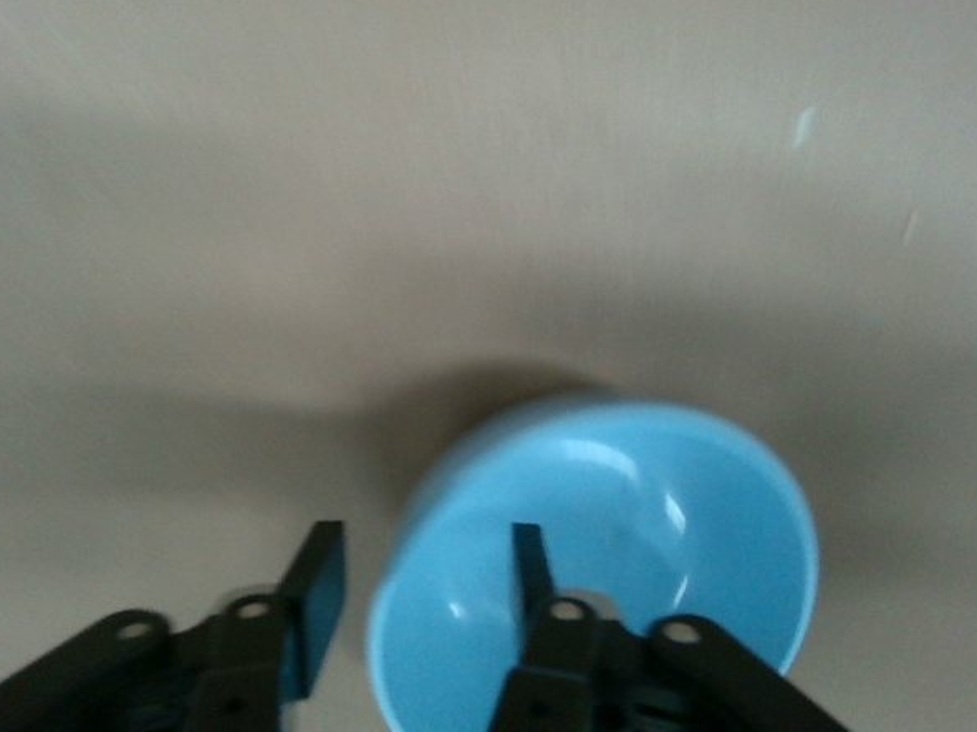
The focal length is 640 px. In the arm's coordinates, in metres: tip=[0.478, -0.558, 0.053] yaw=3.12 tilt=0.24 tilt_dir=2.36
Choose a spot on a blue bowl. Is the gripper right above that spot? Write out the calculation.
Blue bowl: pixel (659, 534)
Spot straight below the gripper: (406, 492)
Gap right in the image ≈ 0.083 m
Gap up in the image ≈ -0.017 m
Image right, in the arm's axes = (cos(yaw), sin(yaw)) = (cos(3.12), sin(3.12)) = (-1.000, 0.022)
Image up, in the arm's axes = (-sin(yaw), cos(yaw)) = (-0.022, -1.000)
Move = gap right × image right + gap up × image up = 0.083 × (-1.000, 0.022) + (-0.017) × (-0.022, -1.000) = (-0.083, 0.019) m
Target = tip + move = (0.478, -0.558) + (-0.083, 0.019) = (0.395, -0.539) m
Length of the move = √((-0.083)² + 0.019²) = 0.085 m
Lined up (within 0.02 m)? 0.085 ≥ 0.02, so no
